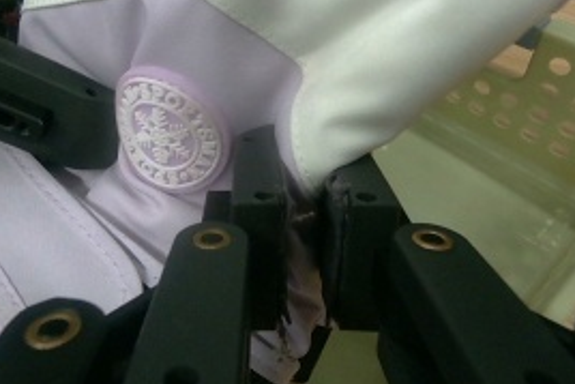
Edge to edge, the round badge at <170, 129> spans 2.8 cm.
The depth of the round badge at <170, 129> is 9.7 cm.
A straight line from the round badge at <170, 129> to the pale lilac fabric glove at <295, 11> would be 3.5 cm long.
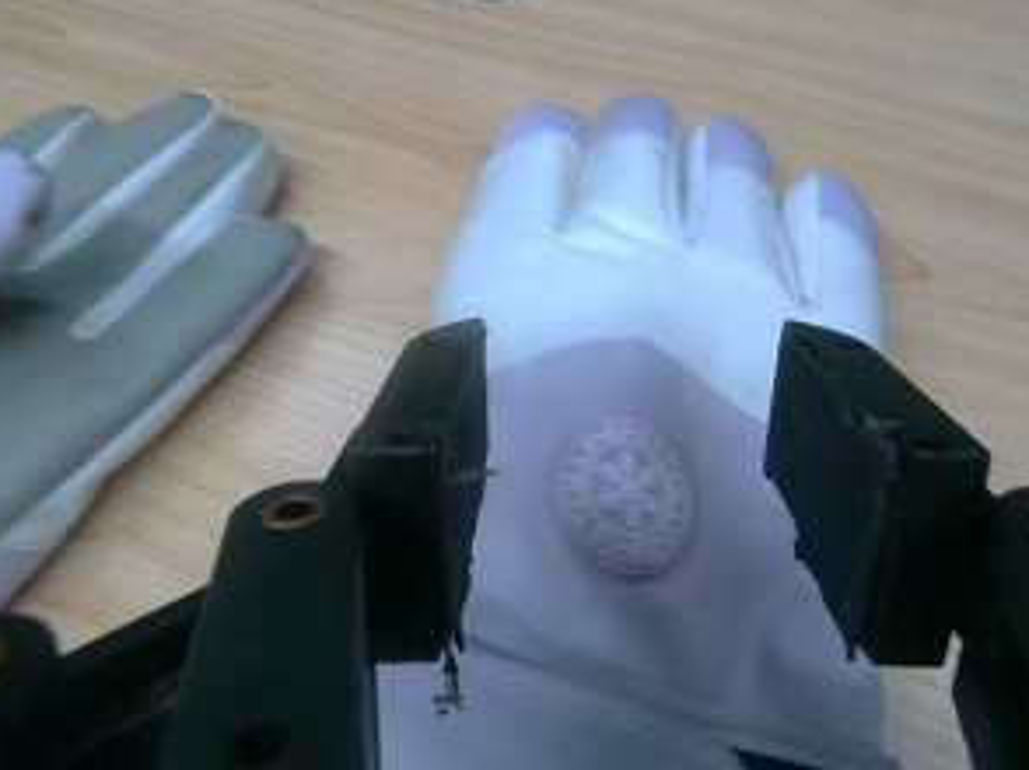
The depth of the round badge at <624, 498> is 12.2 cm.
A straight line from the pale lilac fabric glove at <656, 656> to the round badge at <624, 498> would be 2.5 cm long.
